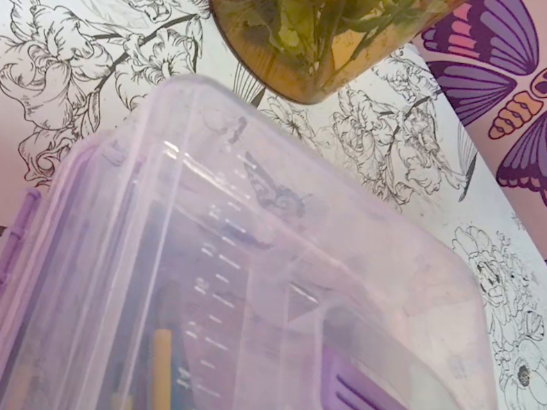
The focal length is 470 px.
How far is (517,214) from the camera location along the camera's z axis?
0.654 metres

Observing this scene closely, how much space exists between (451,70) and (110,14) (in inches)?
18.13

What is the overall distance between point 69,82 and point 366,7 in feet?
0.691

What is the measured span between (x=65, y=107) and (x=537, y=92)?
529mm

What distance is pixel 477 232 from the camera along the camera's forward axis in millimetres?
543

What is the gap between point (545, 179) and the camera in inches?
24.93

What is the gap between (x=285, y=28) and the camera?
383 millimetres

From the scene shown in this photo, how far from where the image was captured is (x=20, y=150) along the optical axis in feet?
0.714

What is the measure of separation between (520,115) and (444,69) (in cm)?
9.2

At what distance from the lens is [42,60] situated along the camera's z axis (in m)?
0.251

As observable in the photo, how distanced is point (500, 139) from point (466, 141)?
46 millimetres

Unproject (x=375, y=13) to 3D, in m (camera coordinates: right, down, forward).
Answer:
(0.061, -0.119, 0.366)

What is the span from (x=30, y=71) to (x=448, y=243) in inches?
15.40

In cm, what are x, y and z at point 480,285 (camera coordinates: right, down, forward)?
(17.7, 7.3, 50.2)

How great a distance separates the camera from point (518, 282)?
558mm

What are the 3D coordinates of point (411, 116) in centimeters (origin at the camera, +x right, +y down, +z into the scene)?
(12.7, -8.1, 55.1)

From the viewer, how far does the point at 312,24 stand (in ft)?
1.251

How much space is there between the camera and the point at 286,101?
1.334ft
